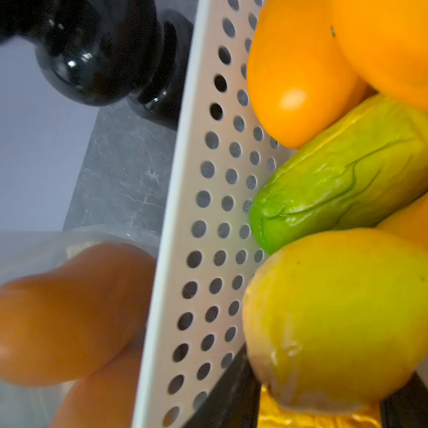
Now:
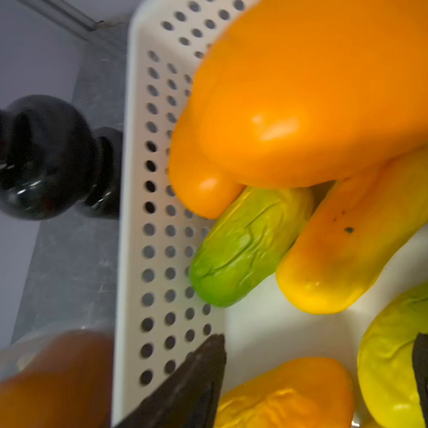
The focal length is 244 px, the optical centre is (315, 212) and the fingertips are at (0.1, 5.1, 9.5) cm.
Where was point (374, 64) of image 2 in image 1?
out of view
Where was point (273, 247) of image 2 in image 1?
[377, 204]
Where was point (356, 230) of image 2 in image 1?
out of view
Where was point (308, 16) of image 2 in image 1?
out of view
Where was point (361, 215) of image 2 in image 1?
out of view
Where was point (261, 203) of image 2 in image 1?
[382, 134]
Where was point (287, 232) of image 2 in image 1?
[404, 187]
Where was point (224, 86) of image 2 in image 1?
out of view
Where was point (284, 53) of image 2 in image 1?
out of view
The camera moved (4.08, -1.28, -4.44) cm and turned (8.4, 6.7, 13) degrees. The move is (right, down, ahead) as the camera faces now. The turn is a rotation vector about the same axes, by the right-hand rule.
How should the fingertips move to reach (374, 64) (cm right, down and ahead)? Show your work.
Same point in image 1: out of view, so can't triangulate
Estimated depth ≈ 7.9 cm
Right of the camera ≈ 1.9 cm
Down from the camera ≈ -4.5 cm
Offset = (right, down, depth) - fingertips = (1.9, -4.5, 7.9) - (0.1, 5.1, 9.5) = (1.8, -9.6, -1.6) cm
Between the fingers? no
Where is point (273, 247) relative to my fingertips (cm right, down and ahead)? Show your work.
Same point in image 1: (377, 204)
Lens distortion: small
With the camera's turn undone = (377, 204) rotated by (-8.4, -6.7, -13) degrees = (348, 229)
Disparity in x = 348 - 273 = 75 px
Pixels from centre = 348 - 315 = 33 px
Depth = (focal length × move right - pixels from centre × move ahead) / disparity = (244 × 4.08 - 33 × (-4.44)) / 75 = (995.52 - (-146.52)) / 75 = 1142.04 / 75 = 15.2 cm
Right of the camera ≈ -2.6 cm
Down from the camera ≈ 2.0 cm
Offset = (right, down, depth) - fingertips = (-2.6, 2.0, 15.2) - (0.1, 5.1, 9.5) = (-2.7, -3.1, 5.7) cm
Between the fingers? no
